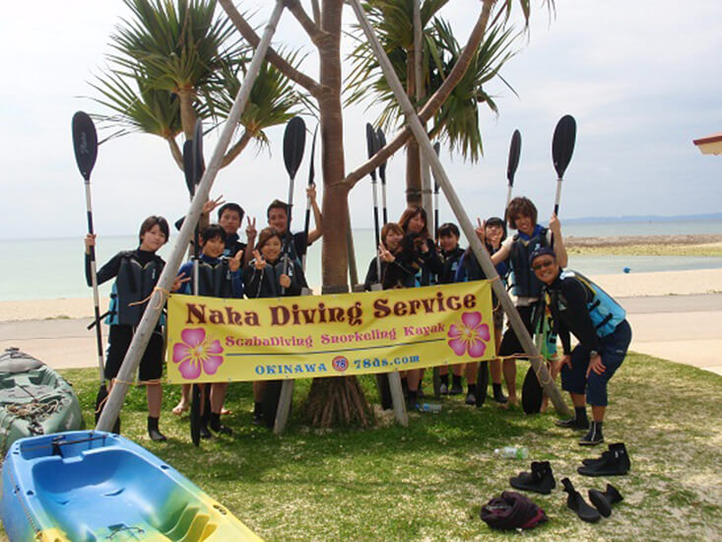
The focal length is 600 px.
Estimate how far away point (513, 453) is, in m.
4.836
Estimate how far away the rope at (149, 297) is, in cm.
498.8
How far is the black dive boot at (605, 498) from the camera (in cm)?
382.2
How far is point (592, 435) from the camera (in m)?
5.055
